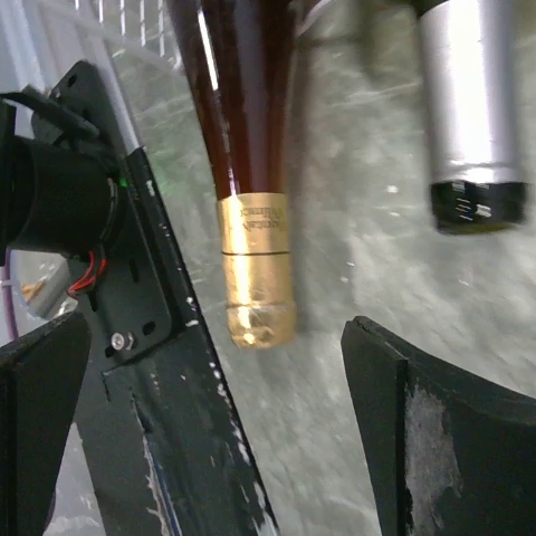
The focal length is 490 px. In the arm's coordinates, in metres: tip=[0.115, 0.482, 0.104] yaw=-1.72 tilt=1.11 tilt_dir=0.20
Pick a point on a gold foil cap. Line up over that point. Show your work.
Gold foil cap: pixel (258, 274)
Where the gripper would land: (332, 327)
Gap right in the picture ≈ -0.012 m
Gap up in the picture ≈ 0.021 m
Picture right, in the arm's axes = (cos(yaw), sin(yaw)) = (cos(-1.72), sin(-1.72)) = (-0.149, -0.989)
Picture up, in the arm's axes = (-sin(yaw), cos(yaw)) = (0.989, -0.149)
Move = gap right × picture right + gap up × picture up = -0.012 × (-0.149, -0.989) + 0.021 × (0.989, -0.149) = (0.023, 0.009) m
New position = tip + move = (0.115, 0.482) + (0.023, 0.009) = (0.138, 0.491) m
Distance to move = √(0.023² + 0.009²) = 0.025 m
Lined up before moving (within 0.02 m)? 0.025 ≥ 0.02, so no
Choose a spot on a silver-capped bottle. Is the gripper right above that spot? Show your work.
Silver-capped bottle: pixel (467, 112)
Where the gripper would land: (332, 327)
Gap right in the picture ≈ 0.069 m
Gap up in the picture ≈ 0.063 m
Picture right, in the arm's axes = (cos(yaw), sin(yaw)) = (cos(-1.72), sin(-1.72)) = (-0.149, -0.989)
Picture up, in the arm's axes = (-sin(yaw), cos(yaw)) = (0.989, -0.149)
Move = gap right × picture right + gap up × picture up = 0.069 × (-0.149, -0.989) + 0.063 × (0.989, -0.149) = (0.052, -0.078) m
New position = tip + move = (0.115, 0.482) + (0.052, -0.078) = (0.167, 0.404) m
Distance to move = √(0.052² + (-0.078)²) = 0.094 m
Lined up (within 0.02 m)? 0.094 ≥ 0.02, so no
